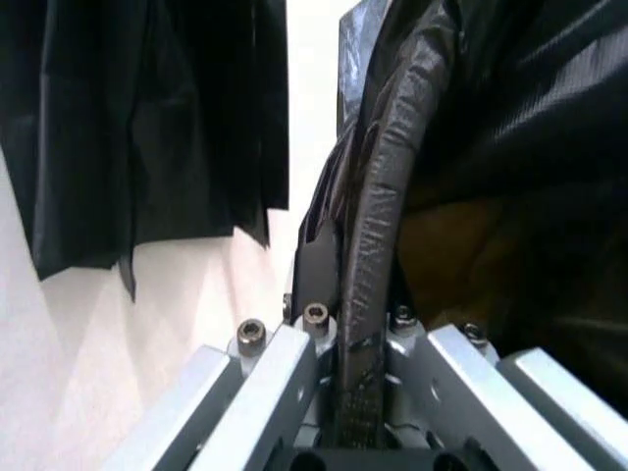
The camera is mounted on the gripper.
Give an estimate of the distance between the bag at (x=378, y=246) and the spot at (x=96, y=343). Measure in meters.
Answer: 0.367 meters
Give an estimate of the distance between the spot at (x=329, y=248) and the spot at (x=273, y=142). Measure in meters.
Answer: 0.305 meters
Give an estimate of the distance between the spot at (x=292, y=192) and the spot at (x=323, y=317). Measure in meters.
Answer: 0.433 meters
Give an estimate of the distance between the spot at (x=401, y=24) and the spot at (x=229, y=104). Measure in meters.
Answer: 0.271 meters
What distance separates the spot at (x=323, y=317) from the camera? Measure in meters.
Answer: 0.097 meters
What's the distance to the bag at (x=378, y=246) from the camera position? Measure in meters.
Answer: 0.094 meters
